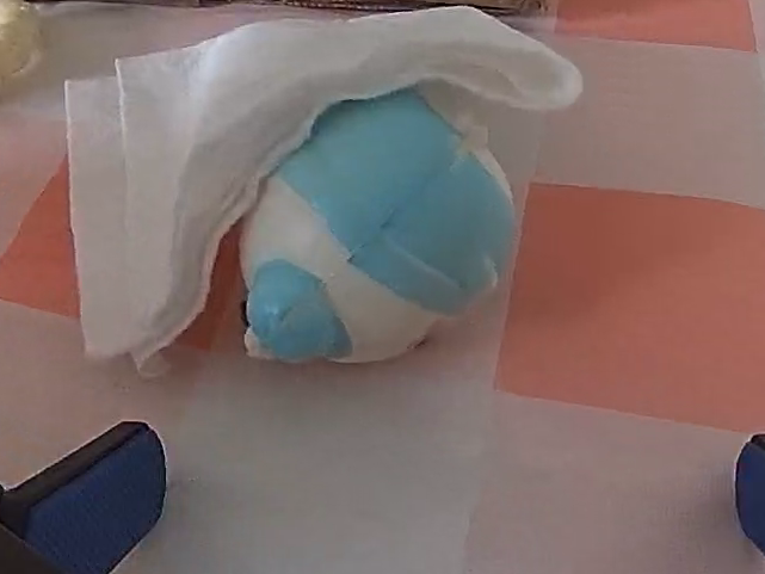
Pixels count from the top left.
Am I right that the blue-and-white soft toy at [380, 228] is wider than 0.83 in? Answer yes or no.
Yes.

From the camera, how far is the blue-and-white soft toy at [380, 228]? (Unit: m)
0.136 m.

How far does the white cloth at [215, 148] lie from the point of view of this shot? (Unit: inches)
5.7 in.

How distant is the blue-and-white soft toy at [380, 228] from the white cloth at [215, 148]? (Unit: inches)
1.3 in.

